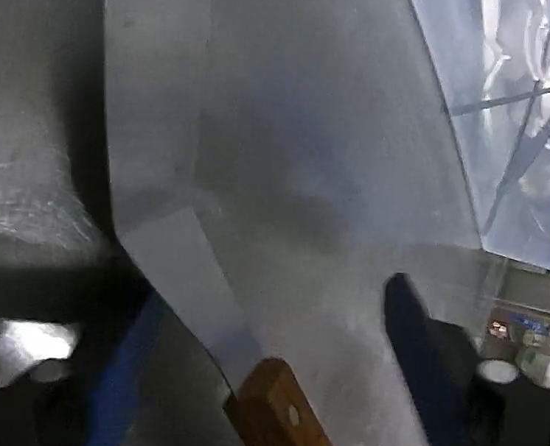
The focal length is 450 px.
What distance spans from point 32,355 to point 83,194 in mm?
50

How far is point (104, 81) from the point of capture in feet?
0.378

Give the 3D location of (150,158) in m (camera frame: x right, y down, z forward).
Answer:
(-0.037, -0.019, 0.129)

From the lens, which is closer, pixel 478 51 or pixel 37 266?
pixel 37 266

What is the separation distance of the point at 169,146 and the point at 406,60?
0.176 metres

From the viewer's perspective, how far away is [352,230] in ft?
0.777

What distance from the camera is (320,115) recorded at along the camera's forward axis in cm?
19.5

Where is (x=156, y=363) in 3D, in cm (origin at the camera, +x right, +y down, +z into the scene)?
(-4.1, 5.1, 15.2)

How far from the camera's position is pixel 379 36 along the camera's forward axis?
0.222 metres

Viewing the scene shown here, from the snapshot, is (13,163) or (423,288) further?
(423,288)

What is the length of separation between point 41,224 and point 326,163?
0.131m

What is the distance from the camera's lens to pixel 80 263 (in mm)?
122

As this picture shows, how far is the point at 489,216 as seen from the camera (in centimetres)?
45.6

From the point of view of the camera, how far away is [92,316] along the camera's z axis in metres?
0.128

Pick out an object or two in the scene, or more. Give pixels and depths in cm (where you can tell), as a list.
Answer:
- handle [295, 445]: 12.5 cm
- clear plastic bin [539, 46]
- blade [155, 25]

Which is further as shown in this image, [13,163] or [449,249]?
[449,249]

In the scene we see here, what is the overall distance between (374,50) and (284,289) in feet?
0.425

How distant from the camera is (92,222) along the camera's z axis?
12.3 cm
